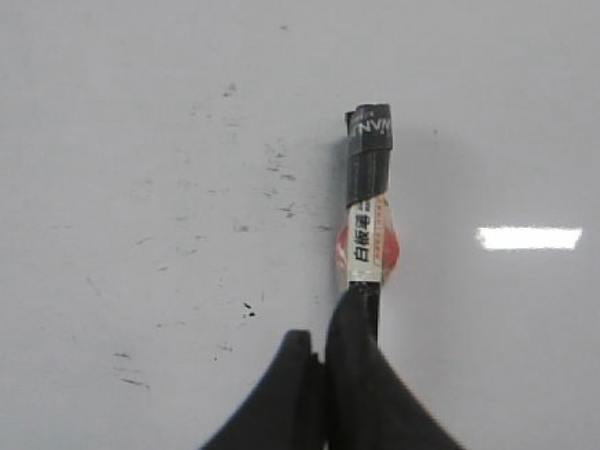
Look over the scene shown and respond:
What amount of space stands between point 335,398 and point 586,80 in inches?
10.90

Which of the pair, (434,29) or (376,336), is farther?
(434,29)

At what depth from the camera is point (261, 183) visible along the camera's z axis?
327mm

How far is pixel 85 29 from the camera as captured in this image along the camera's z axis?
33.4 centimetres

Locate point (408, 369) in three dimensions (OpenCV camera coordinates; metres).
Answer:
(0.052, 0.069, 0.320)

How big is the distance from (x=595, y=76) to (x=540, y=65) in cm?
2.8

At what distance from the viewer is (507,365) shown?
1.044 feet

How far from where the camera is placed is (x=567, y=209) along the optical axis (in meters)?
0.324

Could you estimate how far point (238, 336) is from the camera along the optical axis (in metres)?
0.322

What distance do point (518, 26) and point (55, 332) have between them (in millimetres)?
268

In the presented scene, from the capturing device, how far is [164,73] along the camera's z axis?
0.332 metres

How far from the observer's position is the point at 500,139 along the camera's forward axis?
1.073 feet

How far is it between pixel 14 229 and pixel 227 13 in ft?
0.478

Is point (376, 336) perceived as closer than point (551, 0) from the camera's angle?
Yes

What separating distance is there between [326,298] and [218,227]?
0.062m

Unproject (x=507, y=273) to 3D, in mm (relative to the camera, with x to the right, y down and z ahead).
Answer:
(100, 24, 322)

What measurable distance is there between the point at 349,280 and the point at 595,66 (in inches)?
6.44

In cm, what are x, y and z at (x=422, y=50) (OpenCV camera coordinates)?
(6.0, -8.6, 33.1)

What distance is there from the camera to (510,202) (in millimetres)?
325

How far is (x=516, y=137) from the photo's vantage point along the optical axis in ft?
1.072
